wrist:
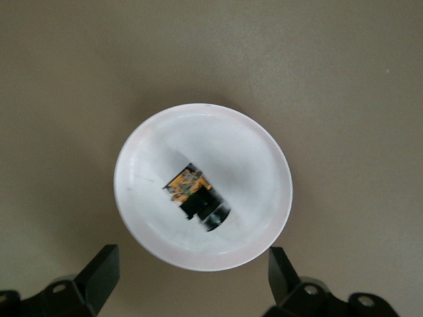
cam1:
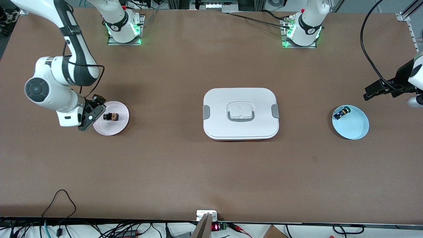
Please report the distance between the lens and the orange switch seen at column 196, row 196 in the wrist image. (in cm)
24.9 centimetres
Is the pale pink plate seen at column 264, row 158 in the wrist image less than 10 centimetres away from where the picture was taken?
no
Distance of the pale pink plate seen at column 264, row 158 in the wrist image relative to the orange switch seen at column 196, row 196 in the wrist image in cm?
7.8 centimetres
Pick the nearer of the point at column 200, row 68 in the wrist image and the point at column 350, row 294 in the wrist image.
the point at column 200, row 68 in the wrist image
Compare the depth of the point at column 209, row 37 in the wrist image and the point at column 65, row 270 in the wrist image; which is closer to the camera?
the point at column 209, row 37 in the wrist image
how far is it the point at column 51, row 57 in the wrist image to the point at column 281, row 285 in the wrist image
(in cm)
29.8 centimetres
